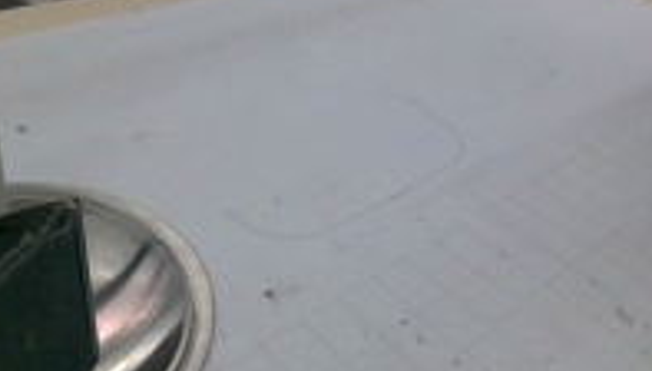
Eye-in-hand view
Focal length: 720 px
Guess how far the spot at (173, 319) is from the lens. It's 10.0 in away.
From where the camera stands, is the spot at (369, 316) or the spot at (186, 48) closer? Looks like the spot at (369, 316).
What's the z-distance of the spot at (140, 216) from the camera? That's 11.7 in.
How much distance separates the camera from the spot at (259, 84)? Roughly 16.1 in.
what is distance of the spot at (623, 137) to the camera 16.5 in.
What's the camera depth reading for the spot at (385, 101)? Approximately 16.3 in.
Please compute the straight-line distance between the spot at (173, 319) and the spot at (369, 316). Straight line: 2.9 in.
